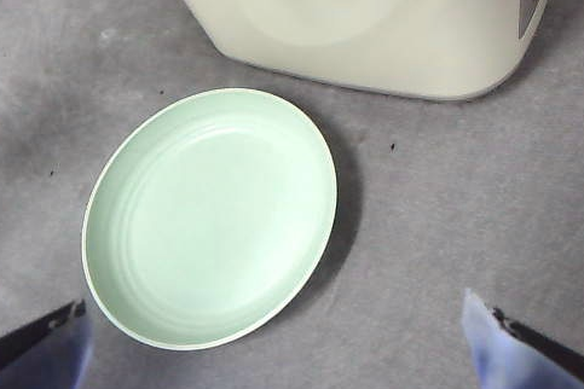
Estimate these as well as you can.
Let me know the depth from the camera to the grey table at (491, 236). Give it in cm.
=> approx. 34.1 centimeters
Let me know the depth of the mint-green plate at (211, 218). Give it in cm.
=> approx. 40.8 centimeters
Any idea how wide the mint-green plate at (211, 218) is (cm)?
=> approx. 20.0 centimeters
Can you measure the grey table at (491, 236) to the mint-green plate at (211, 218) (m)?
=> approx. 0.196 meters
